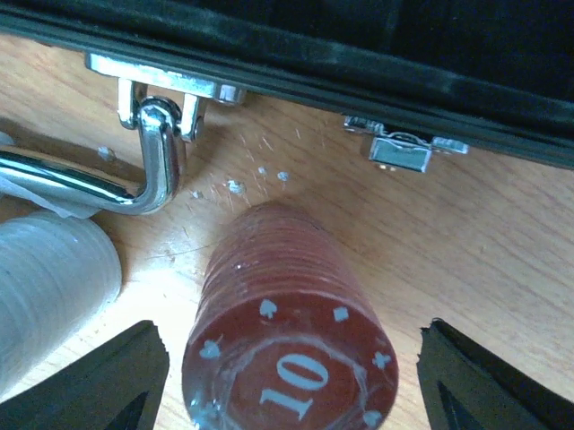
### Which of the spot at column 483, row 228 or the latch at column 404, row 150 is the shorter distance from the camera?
The latch at column 404, row 150

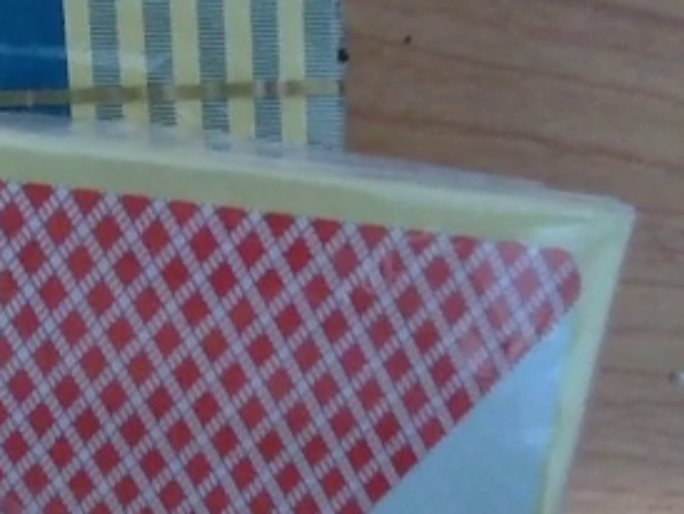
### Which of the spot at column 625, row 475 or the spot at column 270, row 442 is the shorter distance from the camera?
The spot at column 270, row 442

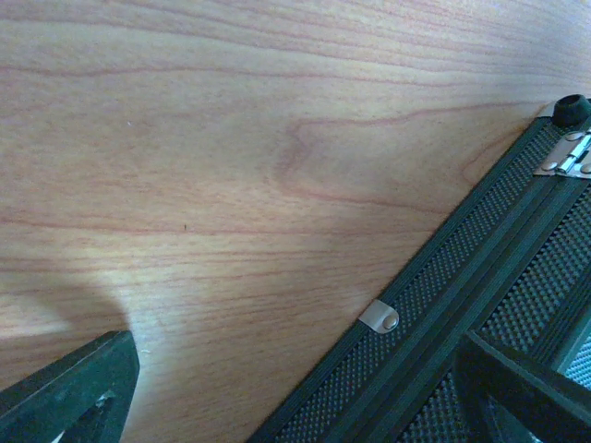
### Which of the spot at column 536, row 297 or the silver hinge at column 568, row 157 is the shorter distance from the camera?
The spot at column 536, row 297

